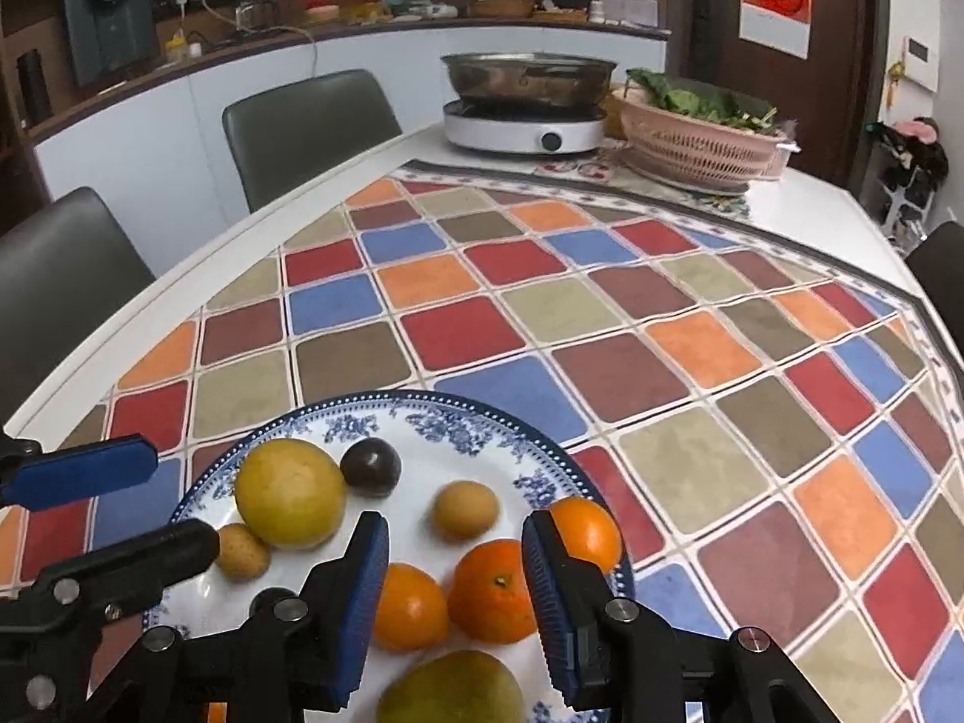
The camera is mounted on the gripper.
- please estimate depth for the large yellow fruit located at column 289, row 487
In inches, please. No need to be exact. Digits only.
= 7
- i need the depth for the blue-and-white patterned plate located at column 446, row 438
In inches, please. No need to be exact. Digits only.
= 9
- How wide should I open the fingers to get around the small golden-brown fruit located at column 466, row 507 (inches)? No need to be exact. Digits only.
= 1
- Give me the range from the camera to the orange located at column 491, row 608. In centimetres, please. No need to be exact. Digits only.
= 15
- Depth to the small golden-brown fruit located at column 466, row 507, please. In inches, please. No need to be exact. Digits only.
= 7
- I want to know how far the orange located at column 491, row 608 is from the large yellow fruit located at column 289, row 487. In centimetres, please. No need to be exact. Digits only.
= 9
